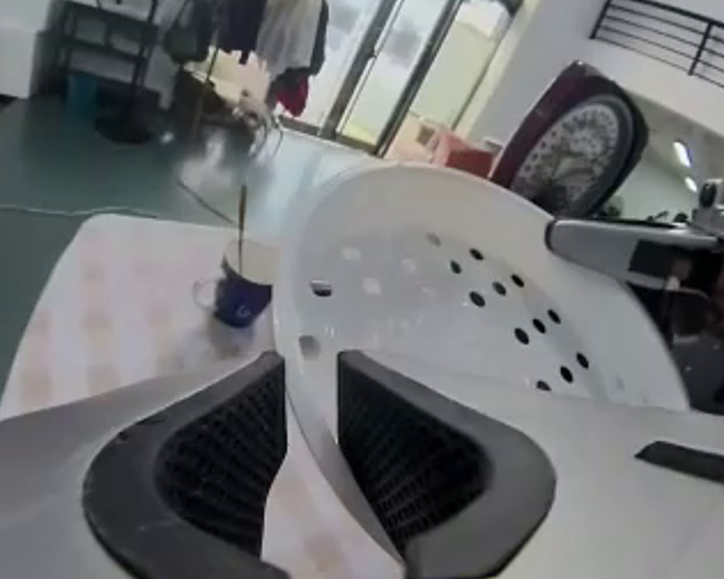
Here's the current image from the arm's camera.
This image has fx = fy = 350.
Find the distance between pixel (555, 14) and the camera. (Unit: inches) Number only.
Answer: 131.7
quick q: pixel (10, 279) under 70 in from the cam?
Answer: yes
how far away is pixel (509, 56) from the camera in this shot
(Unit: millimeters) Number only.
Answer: 3547
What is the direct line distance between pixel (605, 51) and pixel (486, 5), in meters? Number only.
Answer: 1.893
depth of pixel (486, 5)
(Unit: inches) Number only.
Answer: 125.4
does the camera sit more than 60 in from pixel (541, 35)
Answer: yes
